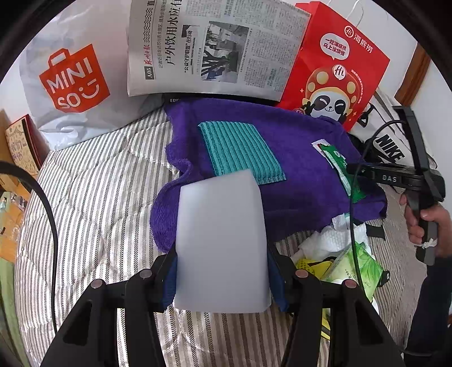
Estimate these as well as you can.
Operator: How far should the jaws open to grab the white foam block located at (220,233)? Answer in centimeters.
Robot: 5.5 cm
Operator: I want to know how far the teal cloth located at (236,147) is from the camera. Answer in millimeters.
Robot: 216 mm
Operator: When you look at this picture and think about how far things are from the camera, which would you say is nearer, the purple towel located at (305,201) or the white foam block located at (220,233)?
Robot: The white foam block
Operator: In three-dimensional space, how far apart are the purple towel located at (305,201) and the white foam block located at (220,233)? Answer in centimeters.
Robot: 15.5 cm
